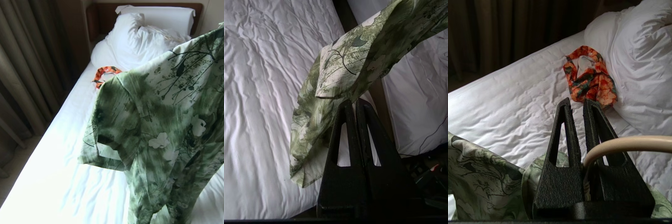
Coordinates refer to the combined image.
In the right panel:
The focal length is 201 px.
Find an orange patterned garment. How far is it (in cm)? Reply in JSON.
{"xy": [590, 76], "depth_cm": 104.1}
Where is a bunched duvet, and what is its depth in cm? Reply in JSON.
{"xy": [667, 75], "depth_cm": 90.9}
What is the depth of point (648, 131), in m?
0.99
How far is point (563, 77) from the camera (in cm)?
115.5
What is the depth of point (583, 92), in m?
1.04
